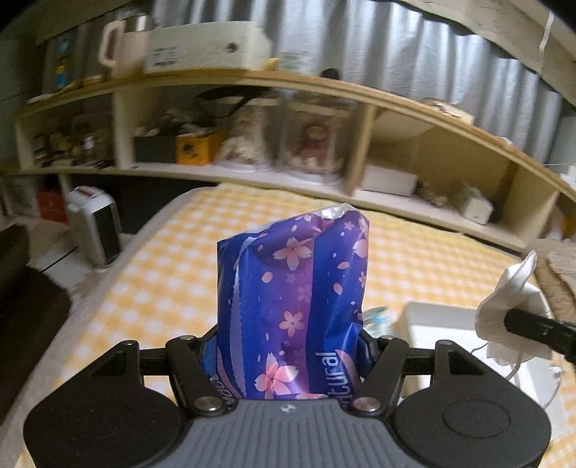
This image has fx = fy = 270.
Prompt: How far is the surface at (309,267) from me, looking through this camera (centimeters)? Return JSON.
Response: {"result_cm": 11.8}

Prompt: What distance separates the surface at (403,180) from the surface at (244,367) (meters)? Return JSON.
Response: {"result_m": 0.769}

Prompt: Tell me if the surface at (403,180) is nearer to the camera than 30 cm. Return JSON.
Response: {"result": false}

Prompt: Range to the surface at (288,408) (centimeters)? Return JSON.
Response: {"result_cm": 6.0}

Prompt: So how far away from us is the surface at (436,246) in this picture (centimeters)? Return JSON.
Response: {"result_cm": 59.8}

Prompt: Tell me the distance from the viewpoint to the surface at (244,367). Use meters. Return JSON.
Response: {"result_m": 0.103}

